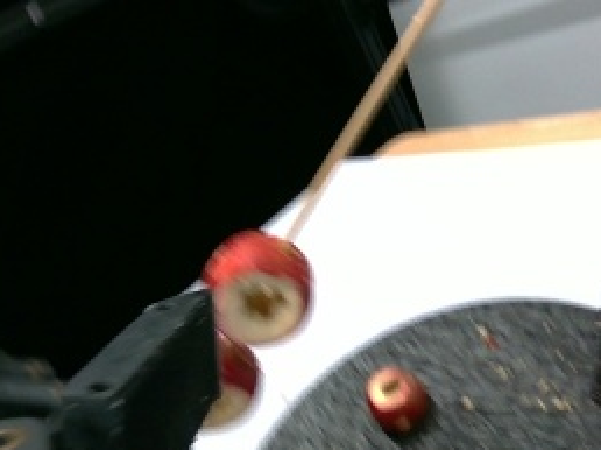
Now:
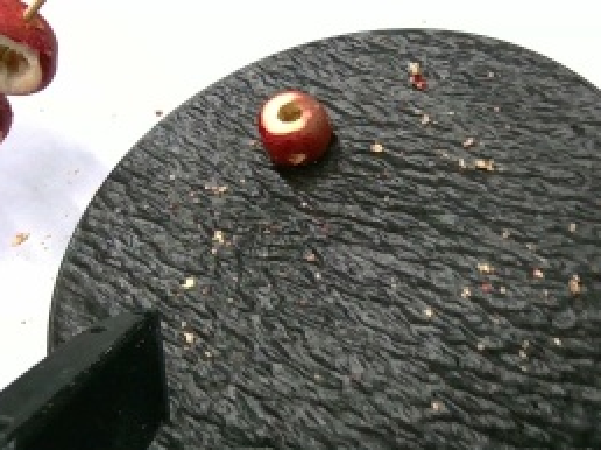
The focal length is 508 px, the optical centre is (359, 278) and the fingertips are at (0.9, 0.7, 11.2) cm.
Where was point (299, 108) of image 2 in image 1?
[396, 380]
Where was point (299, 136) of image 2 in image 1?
[399, 403]
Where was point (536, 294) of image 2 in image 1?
out of view
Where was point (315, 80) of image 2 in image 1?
[406, 354]
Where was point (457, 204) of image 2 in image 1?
[546, 440]
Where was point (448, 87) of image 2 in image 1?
[514, 341]
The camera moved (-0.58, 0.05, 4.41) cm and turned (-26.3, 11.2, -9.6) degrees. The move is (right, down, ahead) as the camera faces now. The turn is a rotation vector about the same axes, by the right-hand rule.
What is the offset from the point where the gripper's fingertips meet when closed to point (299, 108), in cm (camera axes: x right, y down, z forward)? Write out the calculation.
In image 1: (396, 380)
Lens distortion: small
Corrected for the turn = (396, 380) rotated by (26.3, -11.2, 9.6) degrees = (297, 139)
Parallax in y = 139 − 108 = 31 px
Pixels from centre = 139 − 278 = -139 px
Depth = (focal length × move down − pixels from centre × move ahead) ÷ parallax = (508 × 0.05 − (-139) × 4.41) ÷ 31 = (25.4 − (-612.99)) ÷ 31 = 638.39 ÷ 31 = 20.6 cm
Right of the camera = (x − centre x) × depth ÷ focal length = (299 − 359) × 20.6 ÷ 508 = -2.4 cm
Down from the camera = (y − centre y) × depth ÷ focal length = (108 − 278) × 20.6 ÷ 508 = -6.9 cm
Offset = (right, down, depth) − fingertips = (-2.4, -6.9, 20.6) − (0.9, 0.7, 11.2) = (-3.3, -7.6, 9.4) cm
Between the fingers? no
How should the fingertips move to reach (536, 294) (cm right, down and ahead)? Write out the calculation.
In image 1: out of view, so can't triangulate
Estimated depth ≈ 15.3 cm
Right of the camera = (x − centre x) × depth ÷ focal length = (536 − 359) × 15.3 ÷ 508 = 5.3 cm
Down from the camera = (y − centre y) × depth ÷ focal length = (294 − 278) × 15.3 ÷ 508 = 0.5 cm
Offset = (right, down, depth) − fingertips = (5.3, 0.5, 15.3) − (0.9, 0.7, 11.2) = (4.4, -0.2, 4.1) cm
Between the fingers? no
